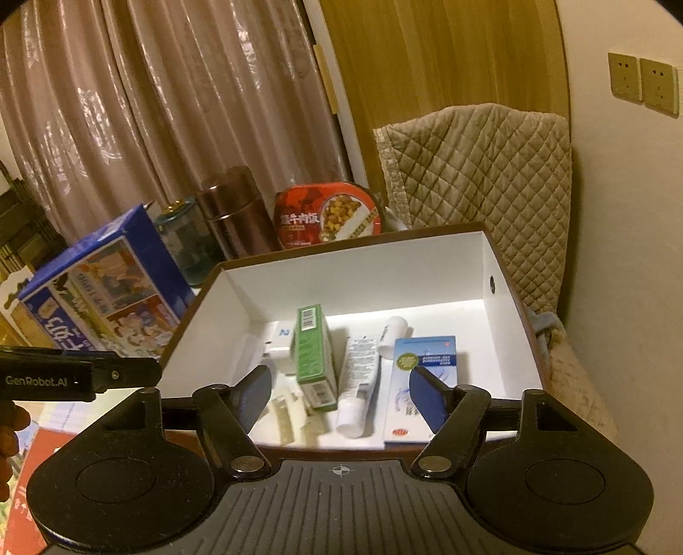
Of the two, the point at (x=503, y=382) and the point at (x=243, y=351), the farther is the point at (x=243, y=351).
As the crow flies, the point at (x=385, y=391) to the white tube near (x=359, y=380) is 3.0 centimetres.
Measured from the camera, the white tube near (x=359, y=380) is 33.6 centimetres away.
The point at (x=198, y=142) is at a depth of 124.4 centimetres.
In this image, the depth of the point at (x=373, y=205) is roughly 47.5 centimetres.
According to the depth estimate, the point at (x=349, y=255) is 37.3 centimetres from the camera.
